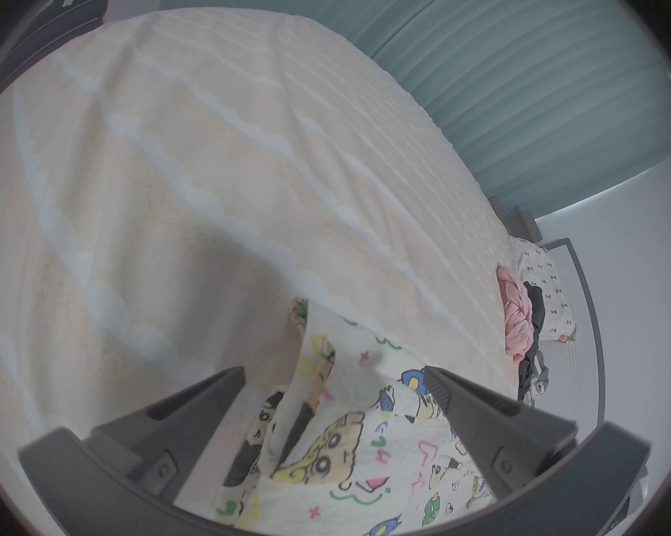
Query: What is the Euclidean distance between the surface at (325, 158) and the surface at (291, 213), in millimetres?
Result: roughly 82 mm
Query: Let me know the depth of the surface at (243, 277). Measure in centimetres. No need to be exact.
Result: roughly 10 cm
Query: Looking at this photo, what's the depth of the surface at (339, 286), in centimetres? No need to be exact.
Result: roughly 14 cm
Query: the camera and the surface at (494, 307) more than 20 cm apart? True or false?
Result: true
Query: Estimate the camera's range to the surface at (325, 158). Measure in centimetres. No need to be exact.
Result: roughly 18 cm
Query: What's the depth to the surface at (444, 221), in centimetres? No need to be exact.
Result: roughly 32 cm
